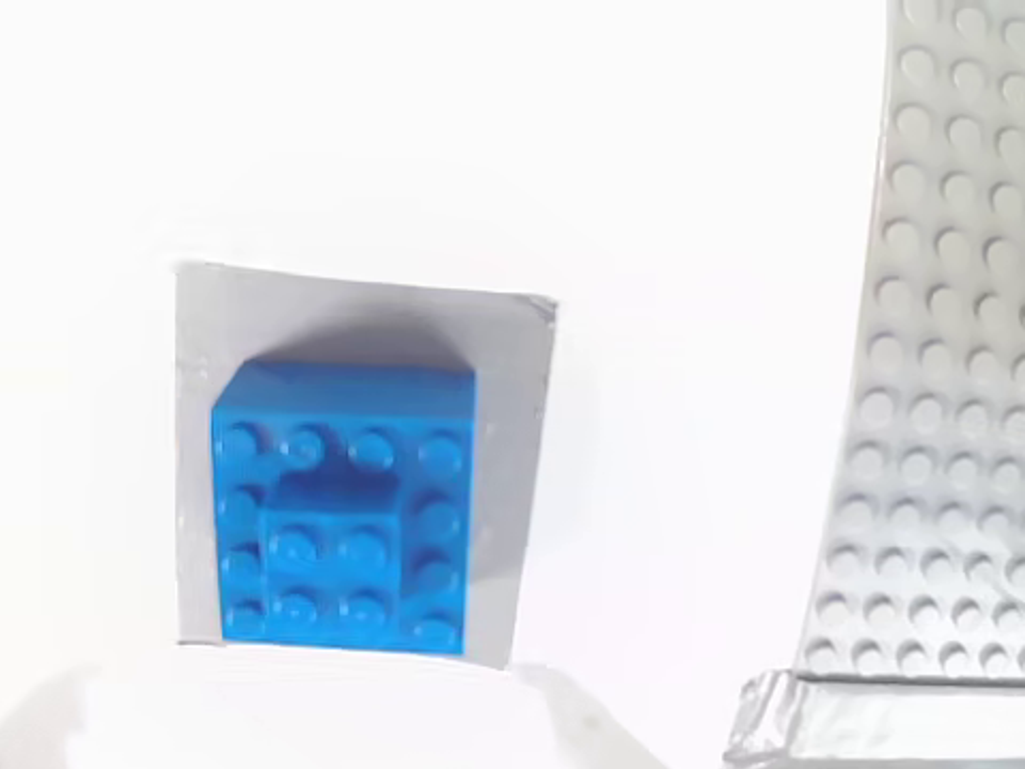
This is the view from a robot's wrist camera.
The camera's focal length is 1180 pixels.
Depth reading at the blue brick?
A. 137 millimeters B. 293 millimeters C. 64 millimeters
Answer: A
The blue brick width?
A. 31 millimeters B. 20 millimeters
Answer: A
